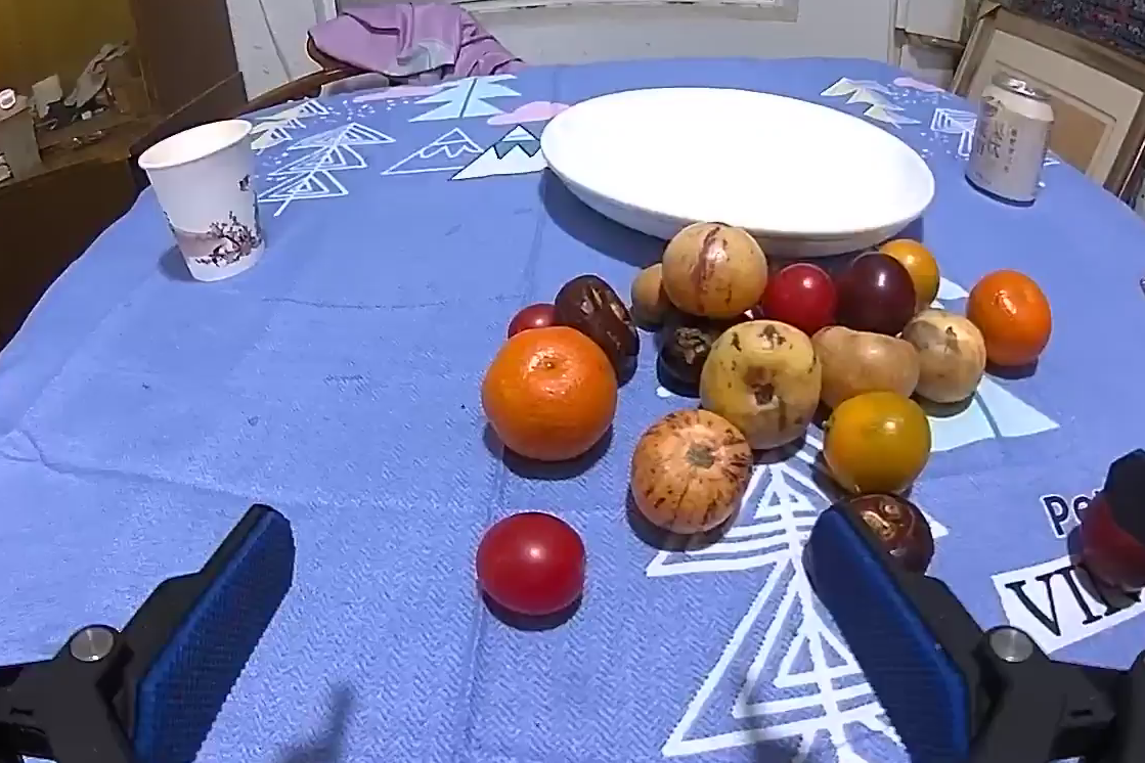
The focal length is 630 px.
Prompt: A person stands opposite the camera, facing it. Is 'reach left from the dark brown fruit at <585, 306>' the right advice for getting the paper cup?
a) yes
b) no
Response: b

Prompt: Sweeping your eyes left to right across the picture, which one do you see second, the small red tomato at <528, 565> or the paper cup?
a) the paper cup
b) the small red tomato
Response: b

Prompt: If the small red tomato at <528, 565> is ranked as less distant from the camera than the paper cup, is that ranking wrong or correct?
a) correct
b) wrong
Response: a

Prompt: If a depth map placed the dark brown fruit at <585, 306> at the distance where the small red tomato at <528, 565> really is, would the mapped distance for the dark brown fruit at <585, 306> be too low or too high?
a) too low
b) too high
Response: a

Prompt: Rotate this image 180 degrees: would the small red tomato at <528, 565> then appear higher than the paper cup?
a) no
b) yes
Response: b

